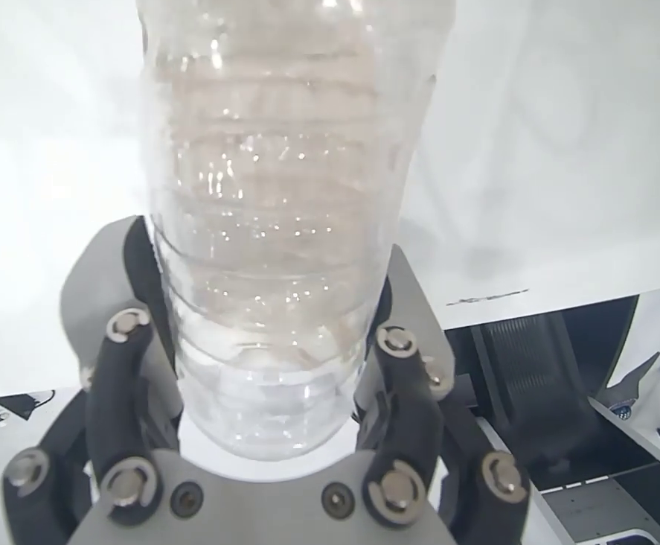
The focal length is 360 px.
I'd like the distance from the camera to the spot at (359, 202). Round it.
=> about 8 centimeters
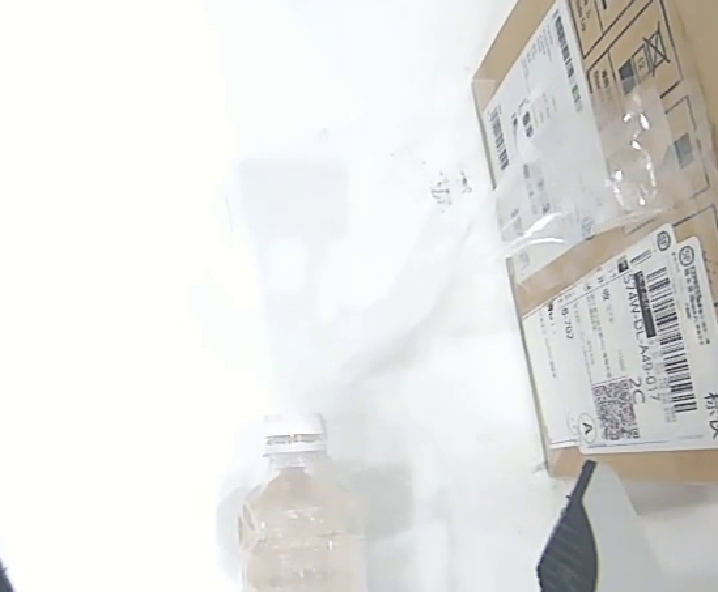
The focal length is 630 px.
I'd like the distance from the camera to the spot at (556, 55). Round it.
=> about 31 centimeters
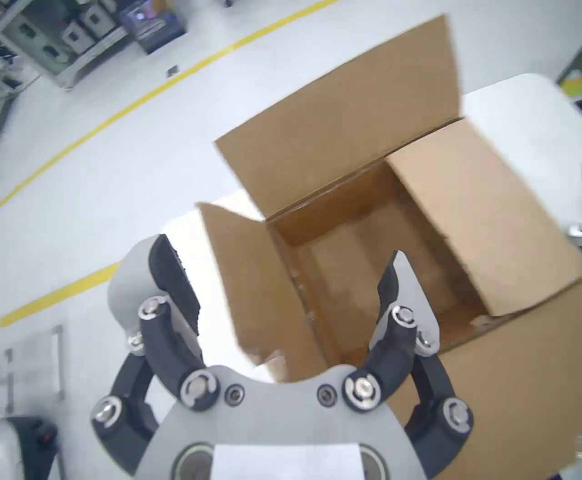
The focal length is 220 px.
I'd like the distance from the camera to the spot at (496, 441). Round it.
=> about 18 centimeters
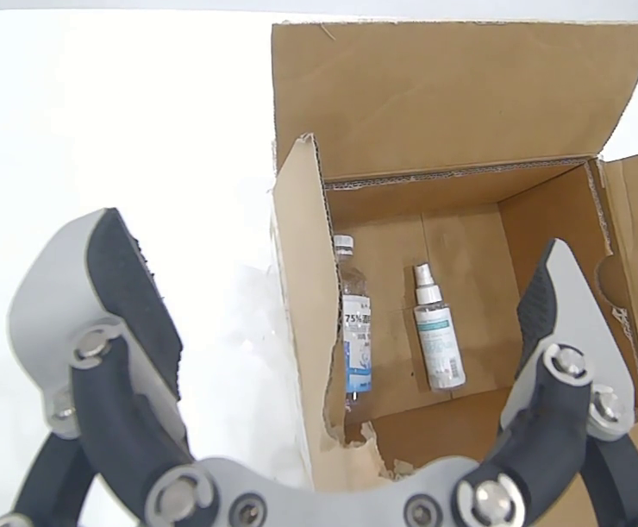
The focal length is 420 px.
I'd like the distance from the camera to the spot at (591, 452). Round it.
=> about 8 centimeters
